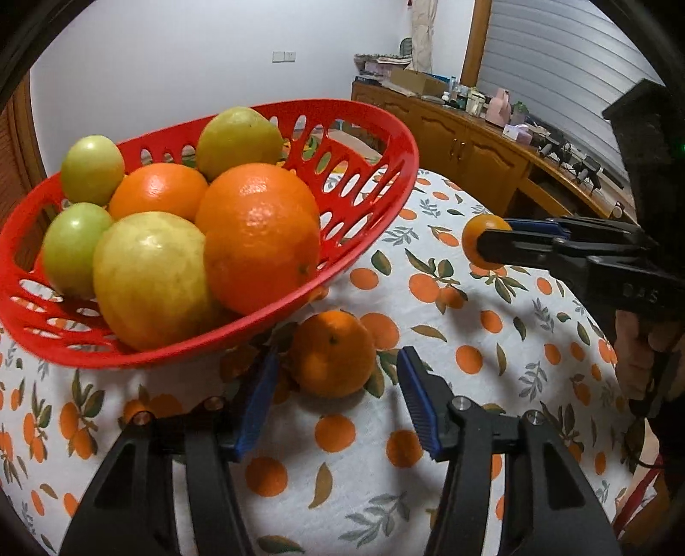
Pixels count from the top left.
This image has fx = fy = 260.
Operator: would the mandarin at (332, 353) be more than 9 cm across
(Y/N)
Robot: N
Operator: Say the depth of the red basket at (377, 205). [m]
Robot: 0.116
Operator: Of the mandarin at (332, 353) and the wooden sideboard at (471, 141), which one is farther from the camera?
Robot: wooden sideboard
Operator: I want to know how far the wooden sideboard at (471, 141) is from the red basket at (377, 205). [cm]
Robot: 133.8
